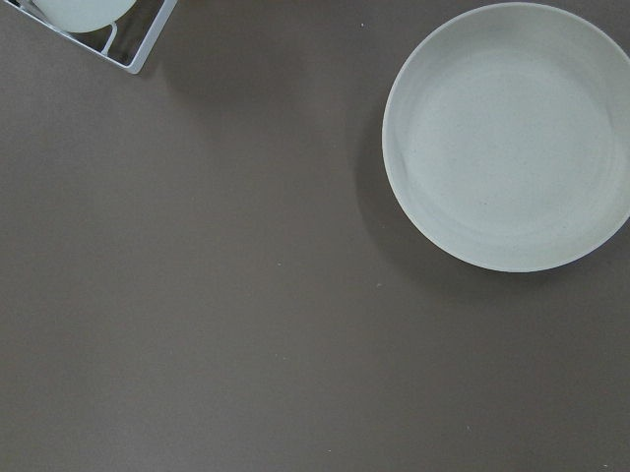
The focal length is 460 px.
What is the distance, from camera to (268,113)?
37.1 cm

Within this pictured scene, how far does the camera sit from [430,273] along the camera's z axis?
1.199 feet

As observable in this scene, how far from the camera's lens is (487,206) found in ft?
1.188

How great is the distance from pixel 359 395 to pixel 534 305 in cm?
15.5

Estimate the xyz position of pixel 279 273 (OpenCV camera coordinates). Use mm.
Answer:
(-29, 28, 369)

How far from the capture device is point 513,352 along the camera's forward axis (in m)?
0.361

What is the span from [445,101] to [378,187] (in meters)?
0.086

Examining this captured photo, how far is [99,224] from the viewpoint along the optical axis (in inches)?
14.78

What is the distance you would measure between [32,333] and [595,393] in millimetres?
455

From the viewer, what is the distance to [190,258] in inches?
14.65

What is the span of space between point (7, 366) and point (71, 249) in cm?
11.1

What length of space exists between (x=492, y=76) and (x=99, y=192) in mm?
331

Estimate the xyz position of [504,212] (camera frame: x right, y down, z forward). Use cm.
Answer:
(14.9, -2.0, 36.1)

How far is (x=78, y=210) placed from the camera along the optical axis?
0.376m

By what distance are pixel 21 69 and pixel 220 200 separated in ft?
0.664

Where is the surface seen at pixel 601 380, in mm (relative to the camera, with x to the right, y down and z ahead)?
(225, 111, 358)

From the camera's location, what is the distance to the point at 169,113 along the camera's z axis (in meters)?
0.375

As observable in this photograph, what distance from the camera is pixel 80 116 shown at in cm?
37.8
